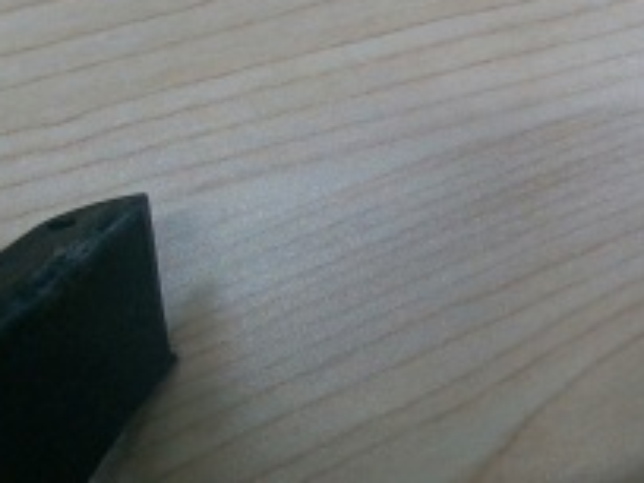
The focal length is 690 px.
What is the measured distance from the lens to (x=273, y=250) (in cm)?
10.8

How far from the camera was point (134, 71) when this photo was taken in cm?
12.3

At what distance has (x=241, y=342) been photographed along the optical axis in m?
0.103

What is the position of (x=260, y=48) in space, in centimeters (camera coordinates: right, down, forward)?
(-1.0, -3.4, 12.2)

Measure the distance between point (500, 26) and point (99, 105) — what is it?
70 mm

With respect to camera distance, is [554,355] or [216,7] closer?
[554,355]

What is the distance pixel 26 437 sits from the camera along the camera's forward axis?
2.73 inches

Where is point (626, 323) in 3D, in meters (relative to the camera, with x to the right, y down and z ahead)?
(0.045, 0.012, 0.096)

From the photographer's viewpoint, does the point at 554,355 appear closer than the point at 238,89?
Yes

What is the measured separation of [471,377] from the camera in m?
0.097

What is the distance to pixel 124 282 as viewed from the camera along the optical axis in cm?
8.2

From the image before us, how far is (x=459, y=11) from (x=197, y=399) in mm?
79

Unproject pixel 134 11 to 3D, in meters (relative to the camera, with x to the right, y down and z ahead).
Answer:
(-0.033, -0.042, 0.128)

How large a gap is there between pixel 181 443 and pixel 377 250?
3.8cm

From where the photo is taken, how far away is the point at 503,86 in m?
0.113

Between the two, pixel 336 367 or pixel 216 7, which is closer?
pixel 336 367

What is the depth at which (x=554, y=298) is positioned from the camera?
99mm

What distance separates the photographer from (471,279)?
0.334ft

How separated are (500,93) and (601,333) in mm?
44

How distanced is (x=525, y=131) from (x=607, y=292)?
3.0 cm
